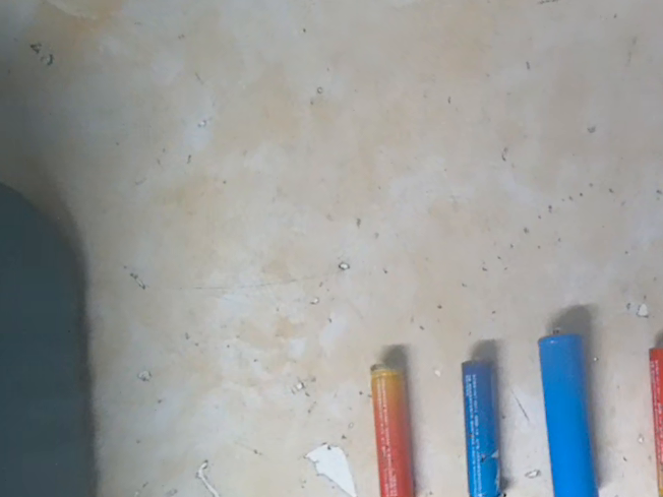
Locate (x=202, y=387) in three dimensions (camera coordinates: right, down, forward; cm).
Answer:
(-4.1, 4.6, 26.0)

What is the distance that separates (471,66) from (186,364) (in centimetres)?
13.6

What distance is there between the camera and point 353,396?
0.769 ft

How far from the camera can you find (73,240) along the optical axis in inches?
11.50

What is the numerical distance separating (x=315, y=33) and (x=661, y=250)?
136 mm

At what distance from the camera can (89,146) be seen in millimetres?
295

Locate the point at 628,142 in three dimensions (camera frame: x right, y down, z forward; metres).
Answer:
(0.092, -0.032, 0.205)

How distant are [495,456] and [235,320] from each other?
10.3 cm

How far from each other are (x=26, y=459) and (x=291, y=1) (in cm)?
16.2

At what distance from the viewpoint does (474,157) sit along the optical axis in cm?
22.8

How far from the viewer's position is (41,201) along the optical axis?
0.987 ft

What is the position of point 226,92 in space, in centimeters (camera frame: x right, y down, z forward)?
(-3.1, -4.7, 27.3)

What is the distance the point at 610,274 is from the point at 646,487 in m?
0.063

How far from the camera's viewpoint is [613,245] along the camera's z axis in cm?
20.2

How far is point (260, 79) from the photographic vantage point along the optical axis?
0.878ft

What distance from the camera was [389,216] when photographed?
0.238 m

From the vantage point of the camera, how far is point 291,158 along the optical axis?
258 millimetres

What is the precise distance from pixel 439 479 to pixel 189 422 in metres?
0.092
